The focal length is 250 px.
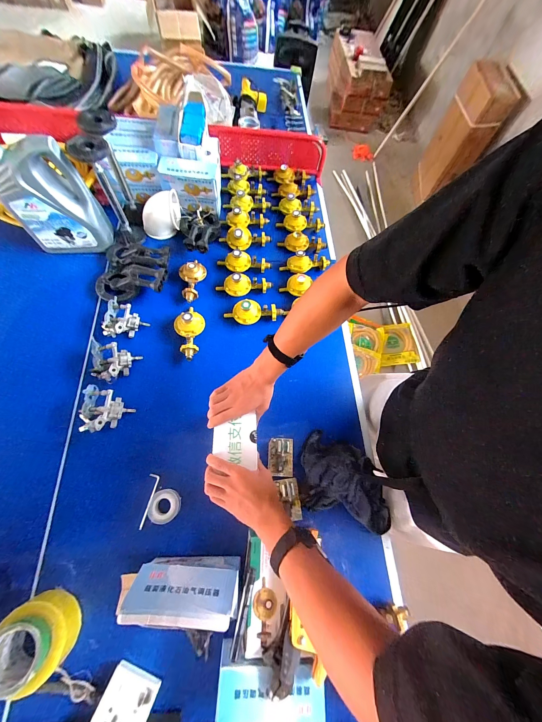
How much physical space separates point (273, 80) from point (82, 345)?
151.1 cm

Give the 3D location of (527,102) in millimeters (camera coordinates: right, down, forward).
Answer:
(1252, -1259, 1217)

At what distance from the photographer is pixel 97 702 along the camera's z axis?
42.5 centimetres

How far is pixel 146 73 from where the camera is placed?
107.1 cm

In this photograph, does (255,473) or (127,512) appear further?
(127,512)

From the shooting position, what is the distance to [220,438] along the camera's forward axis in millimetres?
517

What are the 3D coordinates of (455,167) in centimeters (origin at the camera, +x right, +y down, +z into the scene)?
(121.2, -127.8, 164.3)

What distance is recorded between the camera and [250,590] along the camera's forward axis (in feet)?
1.505

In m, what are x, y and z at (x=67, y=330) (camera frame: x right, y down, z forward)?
(-0.610, -0.091, 0.748)

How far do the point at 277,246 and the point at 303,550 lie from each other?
2.761ft

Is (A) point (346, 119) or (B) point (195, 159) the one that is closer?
(B) point (195, 159)

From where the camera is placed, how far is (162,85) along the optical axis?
3.632ft

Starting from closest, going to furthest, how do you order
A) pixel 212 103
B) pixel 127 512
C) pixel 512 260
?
pixel 512 260
pixel 127 512
pixel 212 103

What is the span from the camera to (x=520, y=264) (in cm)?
25.0

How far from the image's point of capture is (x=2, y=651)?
0.422 meters

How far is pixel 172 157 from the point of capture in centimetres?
78.3

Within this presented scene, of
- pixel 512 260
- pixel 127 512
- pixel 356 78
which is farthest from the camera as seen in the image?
pixel 356 78

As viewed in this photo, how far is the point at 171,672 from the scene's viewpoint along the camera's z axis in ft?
1.489

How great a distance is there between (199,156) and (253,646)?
4.019 feet

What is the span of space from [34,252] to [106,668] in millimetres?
995

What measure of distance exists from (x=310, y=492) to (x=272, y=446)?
13.4 centimetres

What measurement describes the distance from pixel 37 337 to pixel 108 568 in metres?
0.617

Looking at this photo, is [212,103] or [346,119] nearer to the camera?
[212,103]
